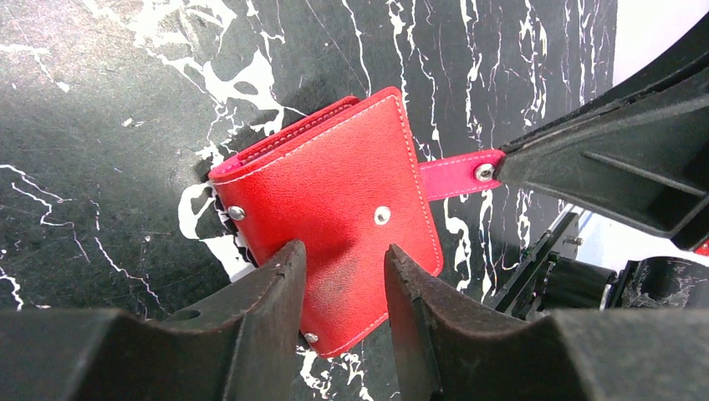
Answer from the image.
Input: Is the spot at [70, 248] less than 20 centimeters from the camera? (Y/N)
Output: Y
Input: Depth estimate for the spot at [57, 73], please. Reply in plain English.
Output: 9.9 centimeters, roughly.
Input: Between the spot at [28, 215] and the spot at [244, 26], what's closest to the camera? Reply in plain English.
Output: The spot at [28, 215] is in front.
Input: Estimate depth: the spot at [279, 344]. Reply in plain English.
Output: Looks like 9.4 centimeters.
